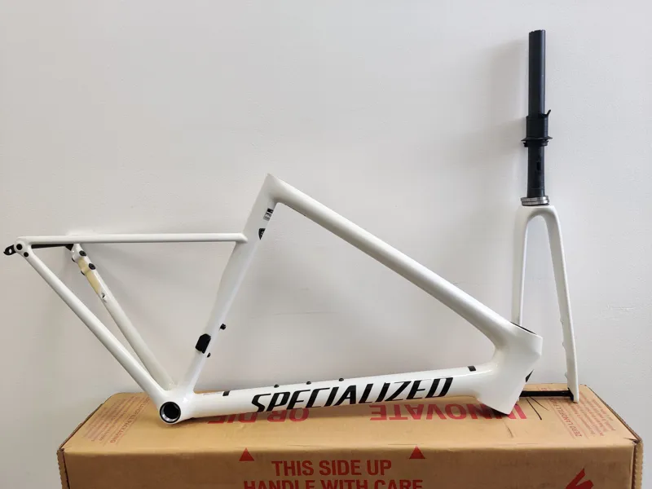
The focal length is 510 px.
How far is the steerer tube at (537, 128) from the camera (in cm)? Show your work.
Edge pixels: (539, 30), (534, 205)
Real span ≈ 31.0 cm
Span in the image = sqrt((539 - 534)^2 + (205 - 30)^2) = 175 px
Depth = focal length * real span / span in the image = 510 * 31.0 / 175 = 90.3 cm
